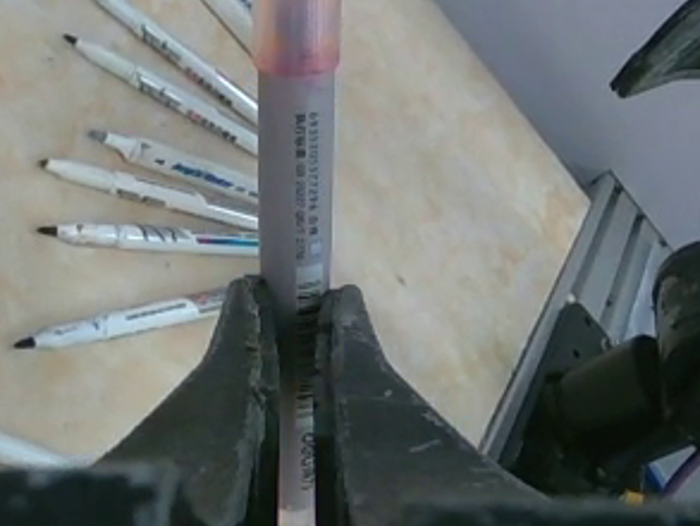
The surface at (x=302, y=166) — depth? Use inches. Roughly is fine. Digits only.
5
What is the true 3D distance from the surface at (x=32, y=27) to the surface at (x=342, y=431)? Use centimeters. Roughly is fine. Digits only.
36
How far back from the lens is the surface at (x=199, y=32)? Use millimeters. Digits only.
482
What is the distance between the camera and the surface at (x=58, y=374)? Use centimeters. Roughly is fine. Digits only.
33
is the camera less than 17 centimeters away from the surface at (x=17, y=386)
No.
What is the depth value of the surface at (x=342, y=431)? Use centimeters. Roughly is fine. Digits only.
9
